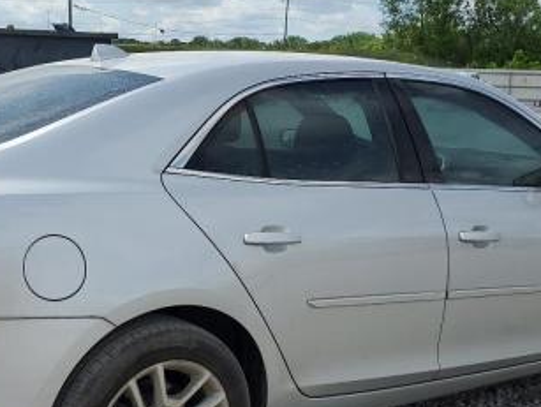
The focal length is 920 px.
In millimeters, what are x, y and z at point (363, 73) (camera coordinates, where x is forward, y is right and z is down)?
(3722, 365, -511)

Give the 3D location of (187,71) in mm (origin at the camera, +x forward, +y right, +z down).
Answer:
(3259, -291, -461)

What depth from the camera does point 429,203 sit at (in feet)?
11.8

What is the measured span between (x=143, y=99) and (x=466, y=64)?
72.9 metres

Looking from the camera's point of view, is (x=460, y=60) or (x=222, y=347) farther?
(x=460, y=60)

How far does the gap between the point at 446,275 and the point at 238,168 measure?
0.99 m

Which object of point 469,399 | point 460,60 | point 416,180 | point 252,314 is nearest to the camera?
point 252,314

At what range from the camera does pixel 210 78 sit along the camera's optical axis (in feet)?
10.6

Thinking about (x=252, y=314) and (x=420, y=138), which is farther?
(x=420, y=138)

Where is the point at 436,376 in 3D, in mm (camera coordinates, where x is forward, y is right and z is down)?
(3691, 655, 686)

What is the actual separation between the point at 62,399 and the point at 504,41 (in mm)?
80678

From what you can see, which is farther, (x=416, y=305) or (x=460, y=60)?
(x=460, y=60)

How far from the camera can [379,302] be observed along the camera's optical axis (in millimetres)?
3388

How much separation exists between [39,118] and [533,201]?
2.16m

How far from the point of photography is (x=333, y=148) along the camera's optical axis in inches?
136

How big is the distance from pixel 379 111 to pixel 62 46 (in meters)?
9.26

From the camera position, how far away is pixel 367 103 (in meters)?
3.66

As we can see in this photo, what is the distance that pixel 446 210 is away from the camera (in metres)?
3.65

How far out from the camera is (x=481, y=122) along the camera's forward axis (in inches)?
159

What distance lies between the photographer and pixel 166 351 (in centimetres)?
280

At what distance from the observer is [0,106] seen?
10.6ft

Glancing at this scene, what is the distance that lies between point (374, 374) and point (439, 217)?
65 cm

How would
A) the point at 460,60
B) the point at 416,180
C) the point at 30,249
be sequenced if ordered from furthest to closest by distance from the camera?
the point at 460,60 → the point at 416,180 → the point at 30,249
